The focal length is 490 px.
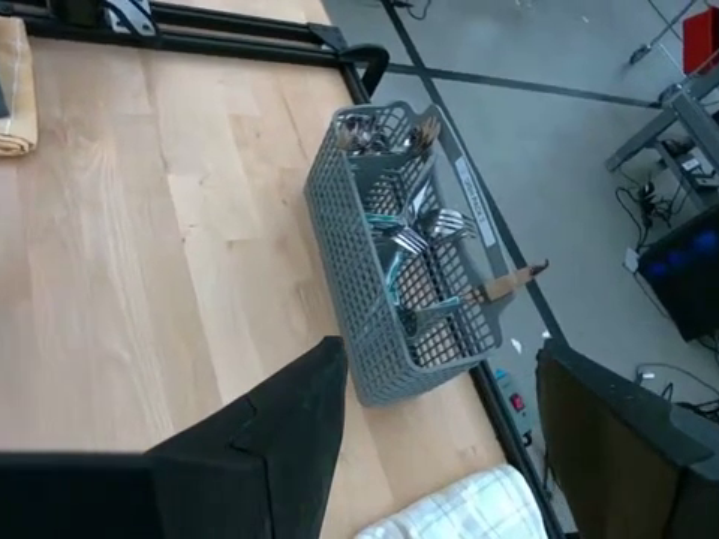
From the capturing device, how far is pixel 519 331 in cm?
177.9

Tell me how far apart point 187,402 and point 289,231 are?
238mm

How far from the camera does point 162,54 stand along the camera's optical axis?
2.233 ft

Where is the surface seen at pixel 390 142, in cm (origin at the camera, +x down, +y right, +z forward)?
(-14.6, 3.6, 55.9)

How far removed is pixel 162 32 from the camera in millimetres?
678

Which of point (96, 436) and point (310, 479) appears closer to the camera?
point (310, 479)

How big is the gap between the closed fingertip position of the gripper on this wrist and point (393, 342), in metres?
0.359

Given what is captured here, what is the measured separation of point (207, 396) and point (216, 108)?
39.2 centimetres

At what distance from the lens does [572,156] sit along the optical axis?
2.565 meters

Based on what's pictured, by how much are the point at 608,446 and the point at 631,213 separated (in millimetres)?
2831

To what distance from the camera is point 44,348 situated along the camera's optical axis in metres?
0.452

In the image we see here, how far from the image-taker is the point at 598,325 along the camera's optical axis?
1.954 metres

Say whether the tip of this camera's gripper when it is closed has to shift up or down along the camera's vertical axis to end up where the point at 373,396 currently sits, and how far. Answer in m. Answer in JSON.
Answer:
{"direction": "down", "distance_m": 0.117}

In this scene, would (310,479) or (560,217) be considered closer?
(310,479)

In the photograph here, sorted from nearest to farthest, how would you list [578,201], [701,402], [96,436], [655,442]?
[655,442], [96,436], [701,402], [578,201]

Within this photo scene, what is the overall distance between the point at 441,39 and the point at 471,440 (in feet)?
8.596

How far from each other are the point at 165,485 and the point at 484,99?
2738 millimetres

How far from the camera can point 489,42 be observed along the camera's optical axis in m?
2.869

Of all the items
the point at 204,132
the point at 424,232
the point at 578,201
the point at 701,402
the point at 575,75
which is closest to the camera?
the point at 424,232

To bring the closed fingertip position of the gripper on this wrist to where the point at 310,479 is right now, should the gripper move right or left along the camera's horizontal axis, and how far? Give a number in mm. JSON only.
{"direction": "left", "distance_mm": 26}

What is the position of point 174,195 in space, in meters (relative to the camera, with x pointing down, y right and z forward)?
(-0.086, -0.214, 0.580)

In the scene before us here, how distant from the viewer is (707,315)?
79.57 inches

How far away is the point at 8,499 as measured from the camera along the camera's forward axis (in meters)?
0.036

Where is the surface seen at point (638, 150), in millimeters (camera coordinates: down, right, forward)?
(-652, 1528, 2524)

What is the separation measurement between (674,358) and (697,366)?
5.54 inches

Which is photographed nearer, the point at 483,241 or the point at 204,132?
the point at 483,241

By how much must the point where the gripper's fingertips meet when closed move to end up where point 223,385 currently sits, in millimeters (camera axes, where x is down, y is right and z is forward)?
(97, -153, 384)
